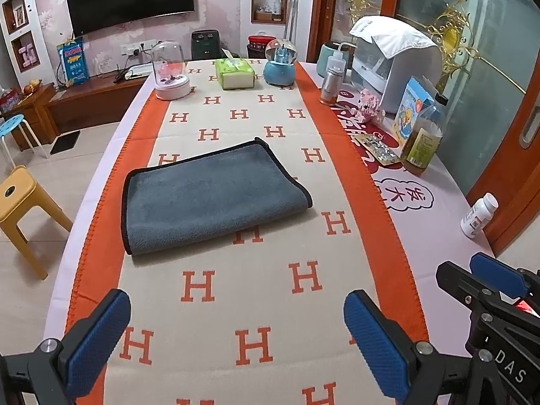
(1) The towel at column 210, row 198, length end to end? Tell me briefly.
Solution: I'd guess 11.7in.
(2) What depth would a depth sensor at the camera report for the towel at column 210, row 198? Tell me briefly.
Solution: Somewhere near 16.5in.
